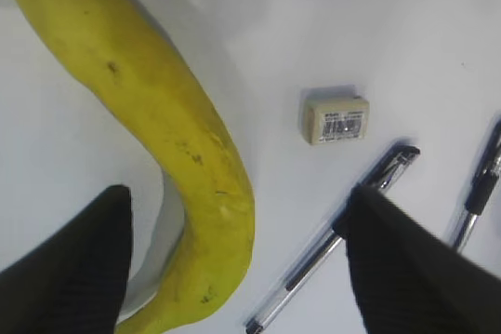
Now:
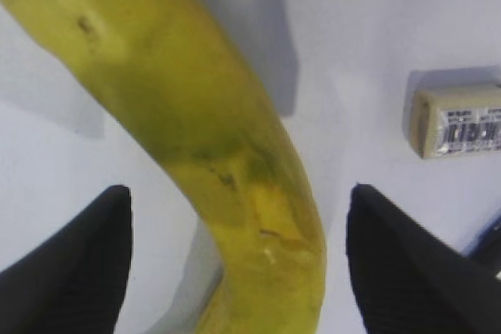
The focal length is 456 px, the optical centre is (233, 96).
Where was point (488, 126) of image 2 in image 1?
[348, 122]
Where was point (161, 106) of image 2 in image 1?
[158, 114]
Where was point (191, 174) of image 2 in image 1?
[174, 156]
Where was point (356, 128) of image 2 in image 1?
[269, 126]
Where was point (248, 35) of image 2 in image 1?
[199, 67]
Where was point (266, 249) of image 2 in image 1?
[219, 203]
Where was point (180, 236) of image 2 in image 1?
[150, 211]
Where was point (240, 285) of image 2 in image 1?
[201, 231]
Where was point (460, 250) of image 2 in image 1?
[339, 207]
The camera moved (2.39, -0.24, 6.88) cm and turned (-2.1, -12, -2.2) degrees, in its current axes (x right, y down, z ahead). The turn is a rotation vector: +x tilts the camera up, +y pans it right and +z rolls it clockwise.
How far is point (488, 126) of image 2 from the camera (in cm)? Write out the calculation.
Match in image 1: (348, 122)
Lens distortion: small
Without the rotation = (348, 122) rotated by (2.1, 12, 2.2) degrees = (456, 113)
Shift in x = 456 − 488 = -32 px
Pixels from centre = 456 − 233 = 223 px
Depth = (focal length × move right − pixels from centre × move ahead) ÷ shift = (456 × 2.39 − 223 × 6.88) ÷ (-32) = (1089.84 − 1534.24) ÷ (-32) = -444.4 ÷ (-32) = 13.9 cm
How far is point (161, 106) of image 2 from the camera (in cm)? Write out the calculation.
Match in image 1: (158, 114)
Lens distortion: small
Without the rotation = (158, 114) rotated by (2.1, 12, 2.2) degrees = (254, 96)
Shift in x = 254 − 161 = 93 px
Pixels from centre = 254 − 233 = 21 px
Depth = (focal length × move right − pixels from centre × move ahead) ÷ shift = (456 × 2.39 − 21 × 6.88) ÷ 93 = (1089.84 − 144.48) ÷ 93 = 945.36 ÷ 93 = 10.2 cm
